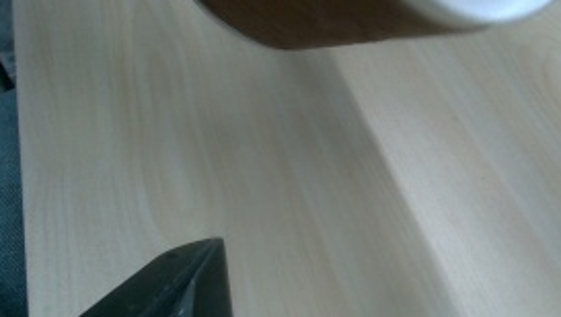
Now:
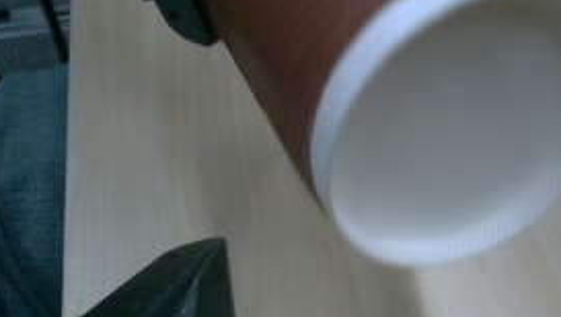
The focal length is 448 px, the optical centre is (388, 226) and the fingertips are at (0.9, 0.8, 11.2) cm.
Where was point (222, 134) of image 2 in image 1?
[180, 127]
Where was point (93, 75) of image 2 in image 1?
[42, 88]
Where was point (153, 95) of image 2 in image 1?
[105, 99]
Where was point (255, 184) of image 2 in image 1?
[218, 173]
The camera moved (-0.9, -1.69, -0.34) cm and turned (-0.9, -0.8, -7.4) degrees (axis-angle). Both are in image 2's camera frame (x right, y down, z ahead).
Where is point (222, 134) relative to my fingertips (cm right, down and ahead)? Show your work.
Same point in image 1: (180, 127)
Lens distortion: small
Corrected for the turn = (180, 127) rotated by (0.9, 0.8, 7.4) degrees = (202, 95)
Parallax in y = 95 - 134 = -39 px
Pixels from centre = 95 - 226 = -131 px
Depth = (focal length * move down - pixels from centre * move ahead) / parallax = (448 * (-1.69) - (-131) * (-0.34)) / (-39) = (-757.12 - 44.54) / (-39) = -801.66 / (-39) = 20.6 cm
Right of the camera = (x - centre x) * depth / focal length = (222 - 388) * 20.6 / 448 = -7.6 cm
Down from the camera = (y - centre y) * depth / focal length = (134 - 226) * 20.6 / 448 = -4.2 cm
From the fingertips = (right, down, depth) - fingertips = (-7.6, -4.2, 20.6) - (0.9, 0.8, 11.2) = (-8.5, -5.0, 9.4) cm
Would closing now pinch that exact spot? no
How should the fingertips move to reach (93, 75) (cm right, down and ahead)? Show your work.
Same point in image 1: (42, 88)
Lens distortion: small
Corrected for the turn = (42, 88) rotated by (0.9, 0.8, 7.4) degrees = (71, 39)
Parallax in y = 39 - 75 = -36 px
Pixels from centre = 39 - 226 = -187 px
Depth = (focal length * move down - pixels from centre * move ahead) / parallax = (448 * (-1.69) - (-187) * (-0.34)) / (-36) = (-757.12 - 63.58) / (-36) = -820.7 / (-36) = 22.8 cm
Right of the camera ~ -15.2 cm
Down from the camera ~ -7.8 cm
From the fingertips = (right, down, depth) - fingertips = (-15.2, -7.8, 22.8) - (0.9, 0.8, 11.2) = (-16.1, -8.6, 11.6) cm
Would closing now pinch that exact spot? no
